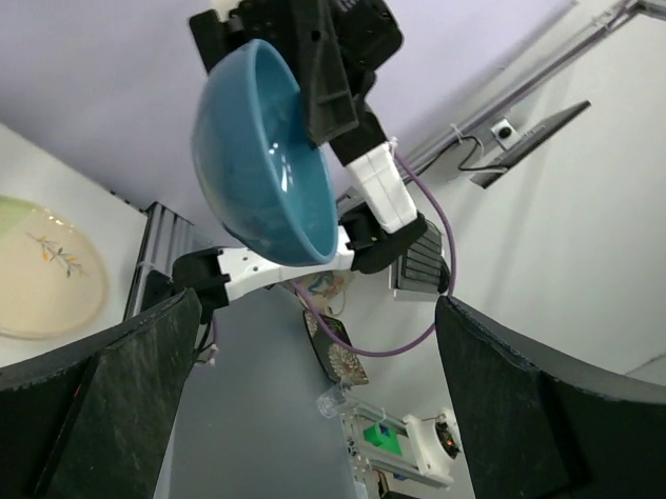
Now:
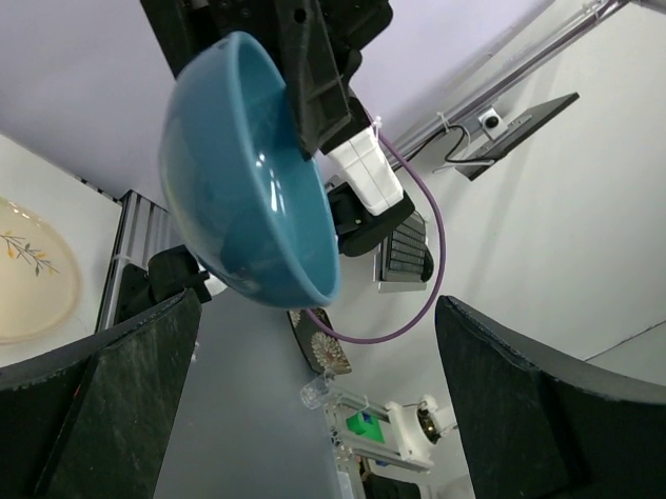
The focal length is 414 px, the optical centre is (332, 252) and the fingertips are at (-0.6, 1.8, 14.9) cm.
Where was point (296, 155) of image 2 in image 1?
[305, 147]
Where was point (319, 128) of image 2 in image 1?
[329, 129]
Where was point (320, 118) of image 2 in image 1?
[331, 121]
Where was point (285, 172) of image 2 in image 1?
[296, 161]
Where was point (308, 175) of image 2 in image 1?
[315, 163]
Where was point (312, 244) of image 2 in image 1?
[316, 217]
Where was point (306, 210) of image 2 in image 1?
[312, 191]
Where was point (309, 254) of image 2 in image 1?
[313, 223]
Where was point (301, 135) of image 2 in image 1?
[309, 128]
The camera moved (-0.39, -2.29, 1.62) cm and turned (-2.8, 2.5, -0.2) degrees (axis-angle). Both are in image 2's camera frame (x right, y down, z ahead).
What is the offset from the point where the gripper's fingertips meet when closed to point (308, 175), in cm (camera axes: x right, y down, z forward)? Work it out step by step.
Match in image 1: (315, 163)
Lens distortion: small
Without the rotation = (315, 163) rotated by (2.8, -2.5, 0.2) degrees = (297, 141)
Parallax in y = 141 − 175 = -34 px
Pixels from centre = 141 − 252 = -111 px
Depth = (focal length × move down − pixels from centre × move ahead) ÷ parallax = (414 × (-2.29) − (-111) × 1.62) ÷ (-34) = (-948.06 − (-179.82)) ÷ (-34) = -768.24 ÷ (-34) = 22.6 cm
Right of the camera = (x − centre x) × depth ÷ focal length = (308 − 332) × 22.6 ÷ 414 = -1.3 cm
Down from the camera = (y − centre y) × depth ÷ focal length = (175 − 252) × 22.6 ÷ 414 = -4.2 cm
Offset = (right, down, depth) − fingertips = (-1.3, -4.2, 22.6) − (-0.6, 1.8, 14.9) = (-0.7, -6.0, 7.7) cm
Between the fingers? no
